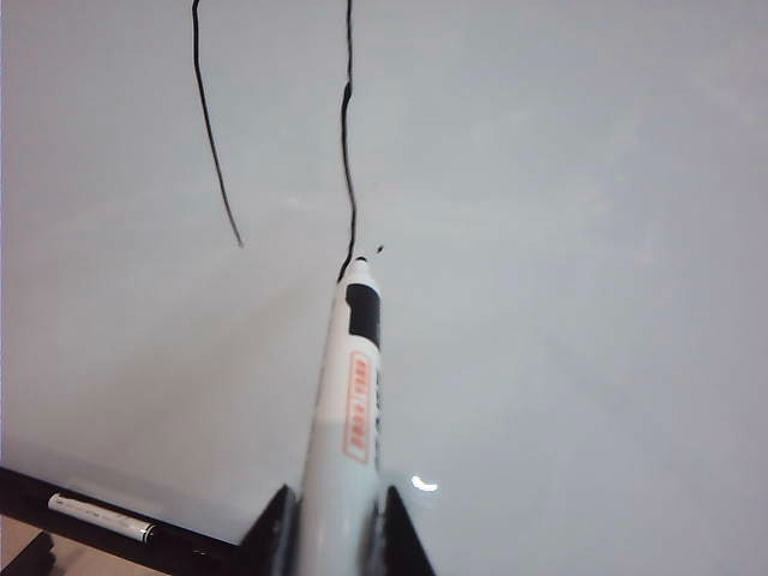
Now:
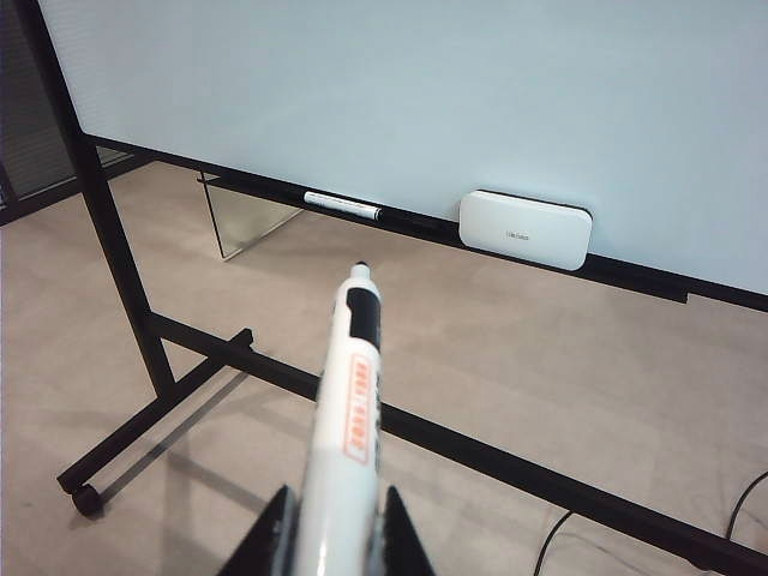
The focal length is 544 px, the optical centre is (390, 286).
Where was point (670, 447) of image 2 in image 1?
out of view
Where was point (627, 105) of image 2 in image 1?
[439, 471]
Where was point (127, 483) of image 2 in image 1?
out of view
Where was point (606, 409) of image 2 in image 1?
out of view
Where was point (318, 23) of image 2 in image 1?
[36, 321]
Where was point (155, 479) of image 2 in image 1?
out of view
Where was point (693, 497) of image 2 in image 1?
out of view
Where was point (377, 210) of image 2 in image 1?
[148, 529]
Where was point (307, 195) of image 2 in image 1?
[53, 500]
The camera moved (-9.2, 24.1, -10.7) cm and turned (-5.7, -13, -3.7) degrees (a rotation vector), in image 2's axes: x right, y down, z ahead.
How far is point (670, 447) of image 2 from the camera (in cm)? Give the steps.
Match in image 1: out of view, so can't triangulate
Estimated depth ≈ 118.2 cm
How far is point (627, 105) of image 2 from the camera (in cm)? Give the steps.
Match in image 1: (439, 471)
Lens distortion: small
With the camera's turn undone = (439, 471) rotated by (5.7, 13, 3.7) degrees = (554, 426)
Parallax in y = 426 - 105 = 321 px
Pixels from centre = 426 - 286 = 140 px
Depth = (focal length × move down - pixels from centre × move ahead) / parallax = (544 × 24.1 - 140 × (-10.7)) / 321 = (13110.4 - (-1498)) / 321 = 14608.4 / 321 = 45.5 cm
